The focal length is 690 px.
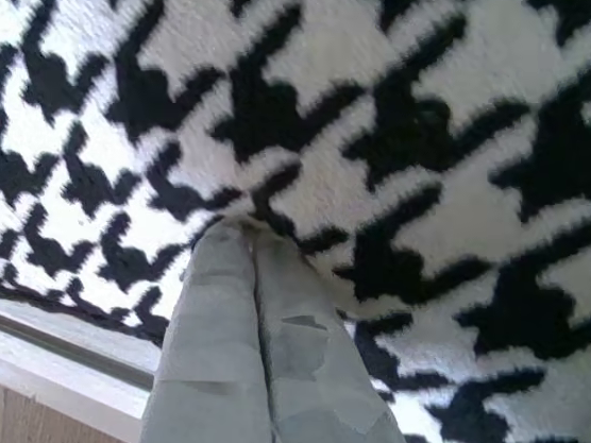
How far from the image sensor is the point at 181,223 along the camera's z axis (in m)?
0.136

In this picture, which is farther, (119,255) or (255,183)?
(119,255)

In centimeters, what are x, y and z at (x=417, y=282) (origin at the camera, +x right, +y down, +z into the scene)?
(2.0, 1.0, 12.0)

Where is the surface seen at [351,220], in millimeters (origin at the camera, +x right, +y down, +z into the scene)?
(9, 0, 119)

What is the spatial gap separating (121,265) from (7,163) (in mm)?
34

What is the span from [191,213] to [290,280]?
2.8cm

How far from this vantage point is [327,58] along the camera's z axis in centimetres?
10.5

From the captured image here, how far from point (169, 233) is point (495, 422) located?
0.231 ft

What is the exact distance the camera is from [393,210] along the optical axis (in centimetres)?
11.4

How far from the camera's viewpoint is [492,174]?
0.105 m

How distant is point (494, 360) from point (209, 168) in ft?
0.193

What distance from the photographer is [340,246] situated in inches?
4.82

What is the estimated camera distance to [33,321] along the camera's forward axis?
264 mm

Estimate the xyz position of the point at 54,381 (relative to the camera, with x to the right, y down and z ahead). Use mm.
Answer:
(-99, 66, 267)

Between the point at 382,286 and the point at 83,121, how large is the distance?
6.4 centimetres

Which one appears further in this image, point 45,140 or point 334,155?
point 45,140

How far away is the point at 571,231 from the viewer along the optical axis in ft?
0.344

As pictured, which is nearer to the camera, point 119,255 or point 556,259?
point 556,259

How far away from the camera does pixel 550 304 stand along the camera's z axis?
0.362 ft

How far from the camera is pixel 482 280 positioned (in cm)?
11.4

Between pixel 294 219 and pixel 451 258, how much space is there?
0.028 m
